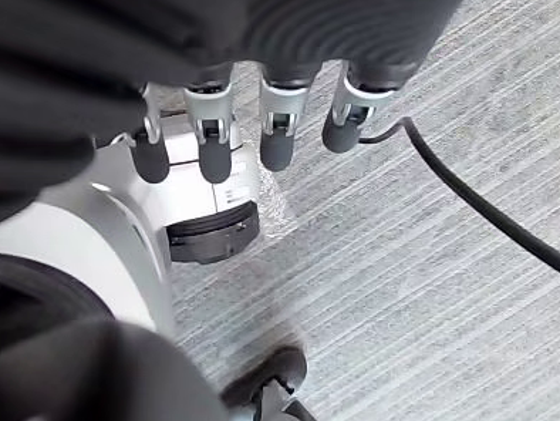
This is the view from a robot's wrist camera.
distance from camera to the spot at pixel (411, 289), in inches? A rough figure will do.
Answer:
30
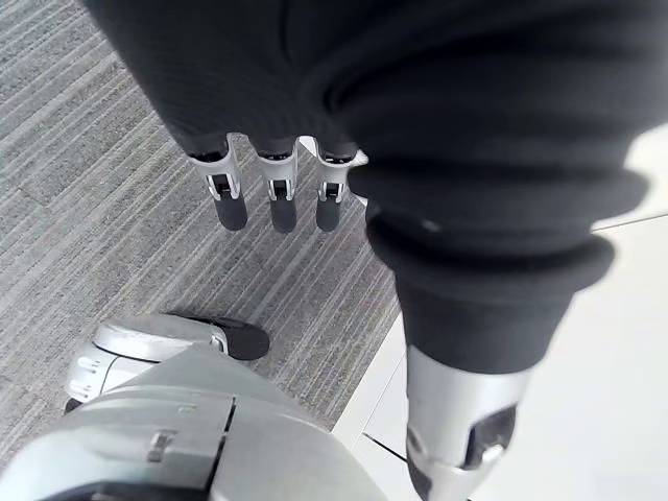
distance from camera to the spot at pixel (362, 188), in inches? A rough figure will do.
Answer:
3
